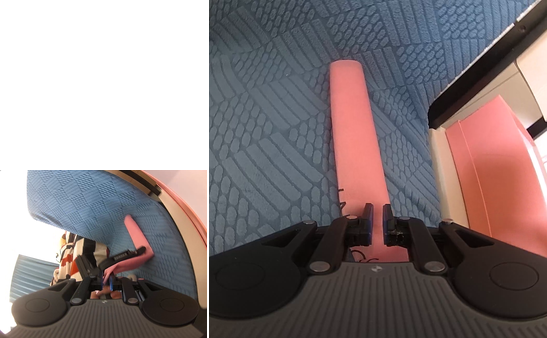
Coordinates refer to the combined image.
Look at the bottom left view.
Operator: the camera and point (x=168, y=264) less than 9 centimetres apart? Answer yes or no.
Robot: no
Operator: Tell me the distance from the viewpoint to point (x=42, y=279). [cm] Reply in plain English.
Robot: From the lens, point (x=42, y=279) is about 217.1 centimetres away.
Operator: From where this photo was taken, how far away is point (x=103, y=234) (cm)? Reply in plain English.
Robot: Along the camera's viewing axis, point (x=103, y=234) is 47.3 centimetres out.
